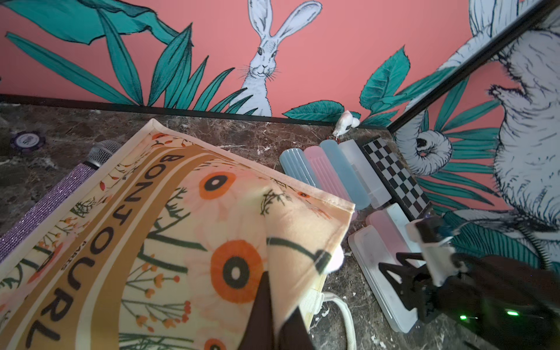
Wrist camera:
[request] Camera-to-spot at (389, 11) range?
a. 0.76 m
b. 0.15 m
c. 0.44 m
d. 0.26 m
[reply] c
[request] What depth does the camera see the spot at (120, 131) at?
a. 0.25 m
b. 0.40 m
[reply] b
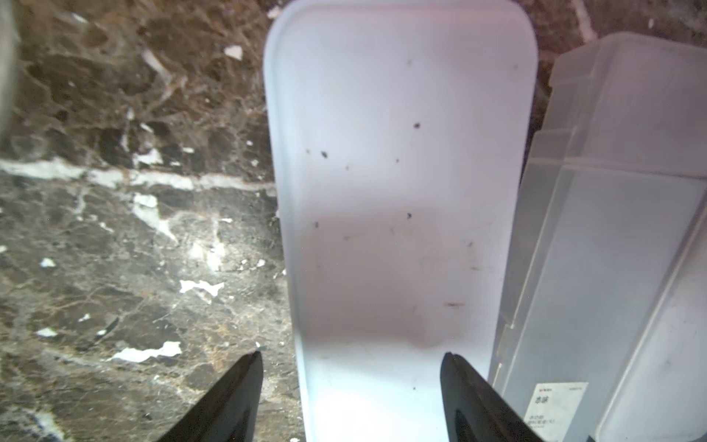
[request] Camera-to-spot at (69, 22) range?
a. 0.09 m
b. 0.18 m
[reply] a
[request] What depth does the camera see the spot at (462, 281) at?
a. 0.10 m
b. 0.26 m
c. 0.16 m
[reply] a
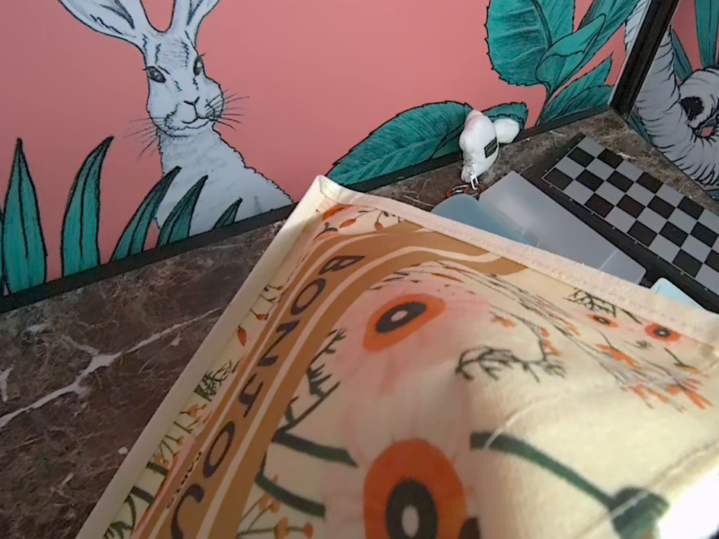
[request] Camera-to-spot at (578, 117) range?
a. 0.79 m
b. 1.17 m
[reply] a
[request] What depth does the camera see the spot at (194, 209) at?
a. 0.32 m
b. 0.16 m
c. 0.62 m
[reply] c
